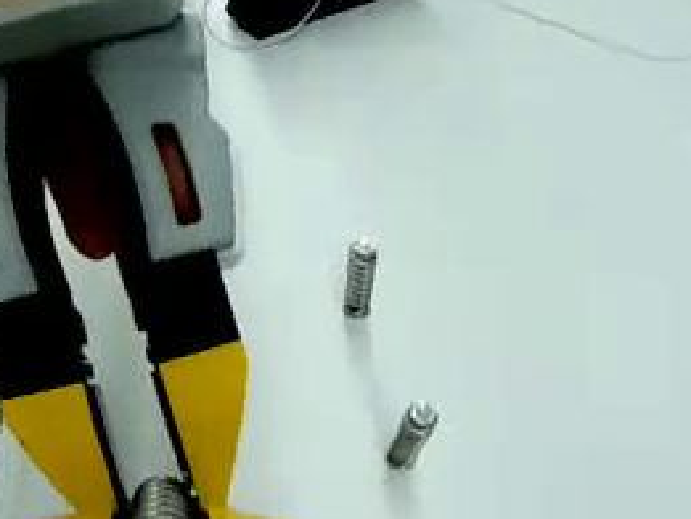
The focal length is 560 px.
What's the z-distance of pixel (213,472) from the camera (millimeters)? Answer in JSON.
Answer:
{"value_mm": 120}
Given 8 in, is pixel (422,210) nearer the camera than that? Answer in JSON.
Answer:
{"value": false}
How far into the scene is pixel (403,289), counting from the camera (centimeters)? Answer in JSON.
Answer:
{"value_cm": 34.8}
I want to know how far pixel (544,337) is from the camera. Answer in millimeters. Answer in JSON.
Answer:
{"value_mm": 331}
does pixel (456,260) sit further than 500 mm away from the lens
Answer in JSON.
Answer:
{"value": false}
